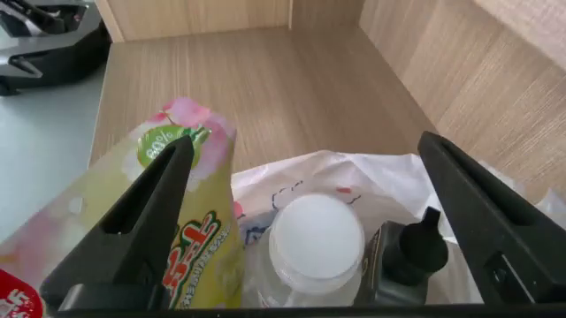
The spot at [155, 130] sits 0.200 metres from the camera.
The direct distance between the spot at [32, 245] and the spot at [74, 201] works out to 0.027 metres.
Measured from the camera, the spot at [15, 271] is 0.141 metres away.
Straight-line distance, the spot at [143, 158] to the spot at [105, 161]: 0.022 metres.
